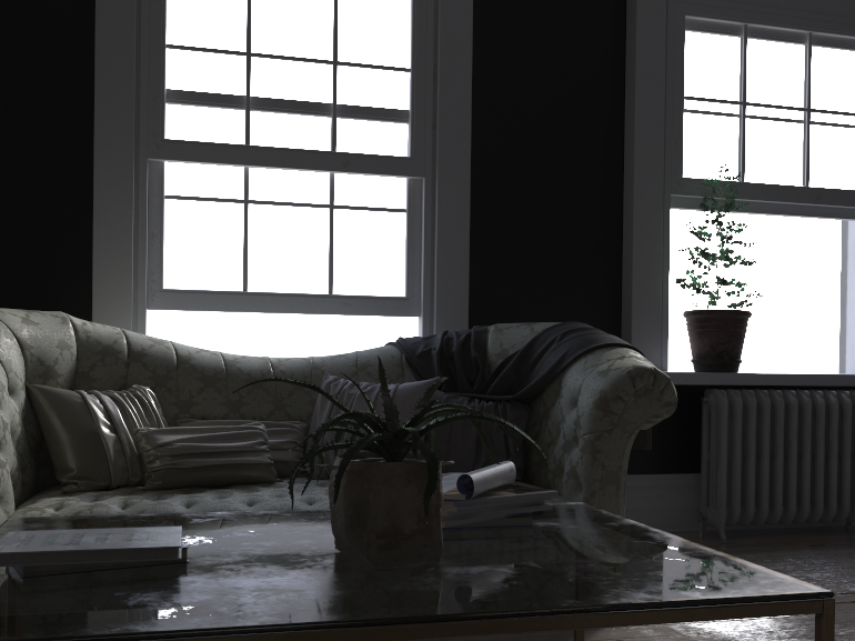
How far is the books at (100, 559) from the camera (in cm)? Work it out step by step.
Opposite edges: (0, 565), (186, 556)
Real size ≈ 36.1 cm
Apparent size = sqrt((186 - 0)^2 + (565 - 556)^2) = 186 px
Focal length ≈ 980 px
Depth = focal length * real size / apparent size = 980 * 36.1 / 186 = 190.2 cm
